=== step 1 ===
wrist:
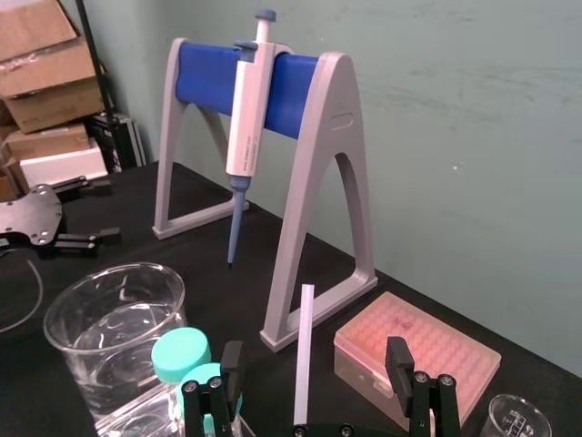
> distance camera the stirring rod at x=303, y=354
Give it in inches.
about 7.5 inches
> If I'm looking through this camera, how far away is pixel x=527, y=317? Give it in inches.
about 25.0 inches
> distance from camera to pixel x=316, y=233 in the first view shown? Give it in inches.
about 37.4 inches
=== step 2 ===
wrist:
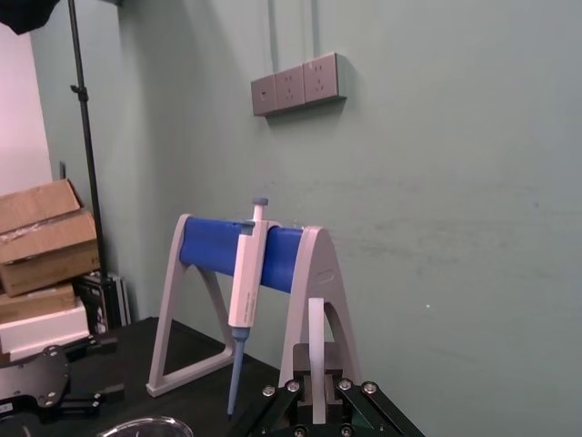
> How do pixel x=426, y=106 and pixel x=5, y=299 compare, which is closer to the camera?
pixel x=426, y=106
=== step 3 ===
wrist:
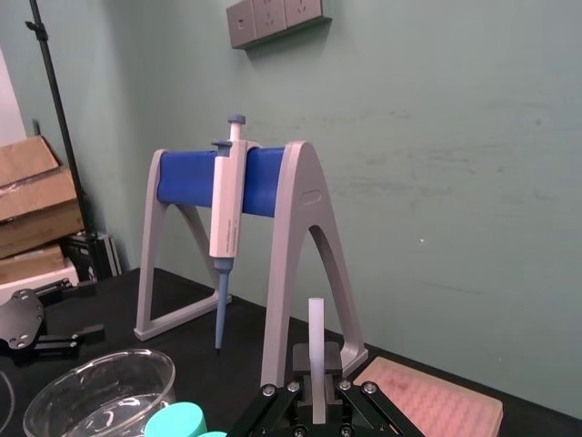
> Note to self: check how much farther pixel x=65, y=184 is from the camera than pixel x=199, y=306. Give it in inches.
about 39.1 inches
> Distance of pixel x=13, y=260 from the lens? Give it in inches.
about 57.8 inches
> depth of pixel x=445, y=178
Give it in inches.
about 24.5 inches
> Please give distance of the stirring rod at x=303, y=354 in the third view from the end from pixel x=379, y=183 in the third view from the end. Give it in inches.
about 24.4 inches
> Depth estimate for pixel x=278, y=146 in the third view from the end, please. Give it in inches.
about 36.7 inches
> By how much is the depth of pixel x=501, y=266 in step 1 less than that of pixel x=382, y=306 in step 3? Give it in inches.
5.6 inches
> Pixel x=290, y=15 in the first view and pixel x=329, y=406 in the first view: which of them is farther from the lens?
pixel x=290, y=15 in the first view
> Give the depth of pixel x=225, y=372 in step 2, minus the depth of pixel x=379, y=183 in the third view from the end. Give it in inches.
-6.2 inches
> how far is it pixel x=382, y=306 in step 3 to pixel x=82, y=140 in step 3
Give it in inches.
about 60.6 inches
